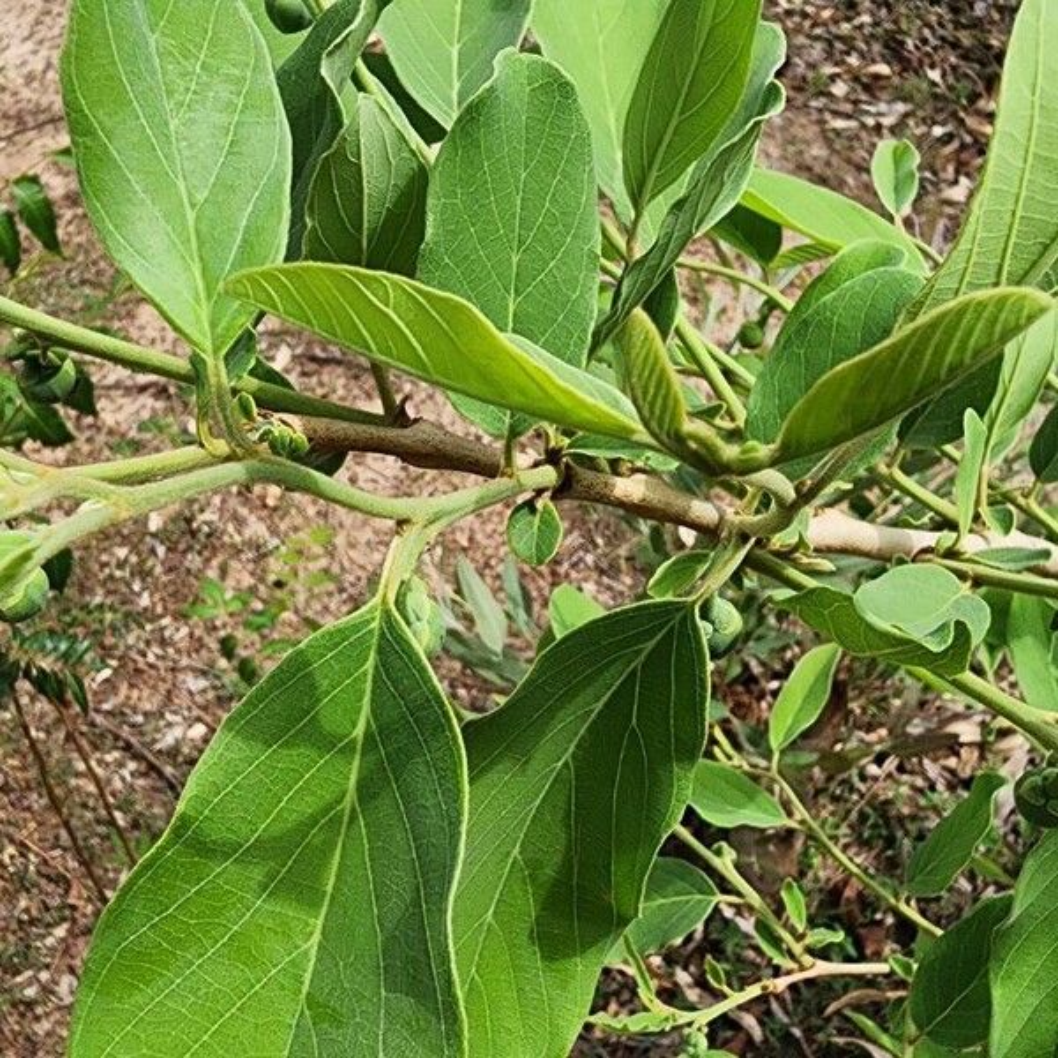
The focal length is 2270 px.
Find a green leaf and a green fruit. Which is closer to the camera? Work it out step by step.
Green leaf: pixel (436, 342), depth ≈ 40.9 cm
Green fruit: pixel (422, 616), depth ≈ 52.8 cm
Compare the depths: 40.9 < 52.8
Closer: green leaf
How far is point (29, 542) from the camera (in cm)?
46.0
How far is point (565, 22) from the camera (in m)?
0.618
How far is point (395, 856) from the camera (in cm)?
50.2
